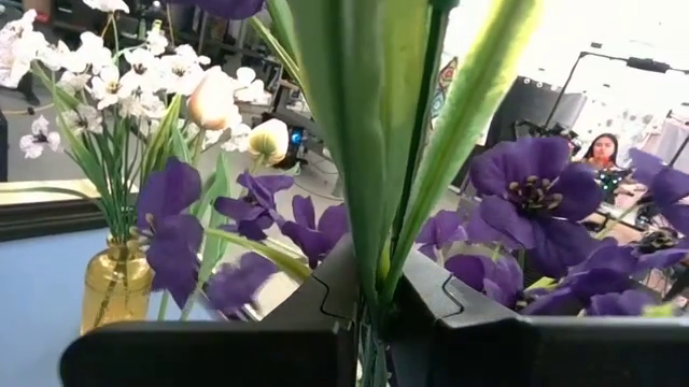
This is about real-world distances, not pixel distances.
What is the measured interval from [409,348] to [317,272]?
0.085 ft

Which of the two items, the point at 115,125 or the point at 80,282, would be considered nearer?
the point at 115,125

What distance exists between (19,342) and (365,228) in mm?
463

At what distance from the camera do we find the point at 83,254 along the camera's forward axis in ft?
1.628

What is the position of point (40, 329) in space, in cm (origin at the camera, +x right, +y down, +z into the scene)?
(-32.8, 15.2, 37.7)

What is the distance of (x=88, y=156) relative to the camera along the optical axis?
0.300m

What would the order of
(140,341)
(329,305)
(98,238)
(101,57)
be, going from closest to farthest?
(140,341) < (329,305) < (101,57) < (98,238)

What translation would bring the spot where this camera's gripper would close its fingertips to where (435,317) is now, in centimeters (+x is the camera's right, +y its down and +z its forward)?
(0.6, 0.4, -4.8)

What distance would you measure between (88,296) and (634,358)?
451 millimetres

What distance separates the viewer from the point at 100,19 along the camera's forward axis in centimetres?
298.1

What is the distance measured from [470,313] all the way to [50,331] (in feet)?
1.588

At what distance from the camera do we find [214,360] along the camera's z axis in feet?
0.113

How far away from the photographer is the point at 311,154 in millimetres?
3609

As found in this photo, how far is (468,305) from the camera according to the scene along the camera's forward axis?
6.3 centimetres

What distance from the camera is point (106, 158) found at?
1.008 feet

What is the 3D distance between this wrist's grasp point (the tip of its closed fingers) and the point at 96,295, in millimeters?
377

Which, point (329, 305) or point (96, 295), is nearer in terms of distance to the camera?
point (329, 305)

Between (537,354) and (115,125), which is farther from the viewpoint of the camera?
(115,125)

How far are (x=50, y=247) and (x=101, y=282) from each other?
20.6 centimetres

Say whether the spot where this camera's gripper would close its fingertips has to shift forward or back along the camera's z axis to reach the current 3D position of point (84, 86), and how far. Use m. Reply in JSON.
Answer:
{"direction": "forward", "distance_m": 0.167}

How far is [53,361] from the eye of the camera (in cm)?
35.1

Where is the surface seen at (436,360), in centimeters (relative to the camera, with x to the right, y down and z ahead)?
(1.7, 3.0, 6.1)

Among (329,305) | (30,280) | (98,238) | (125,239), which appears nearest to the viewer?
(329,305)

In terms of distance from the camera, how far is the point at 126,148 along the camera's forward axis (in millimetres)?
311

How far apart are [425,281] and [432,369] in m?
0.017

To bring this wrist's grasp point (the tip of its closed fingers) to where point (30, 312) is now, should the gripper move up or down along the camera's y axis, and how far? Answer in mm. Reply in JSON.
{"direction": "down", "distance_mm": 120}

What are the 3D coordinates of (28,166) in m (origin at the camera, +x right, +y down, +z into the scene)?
(-1.922, -0.146, 2.122)
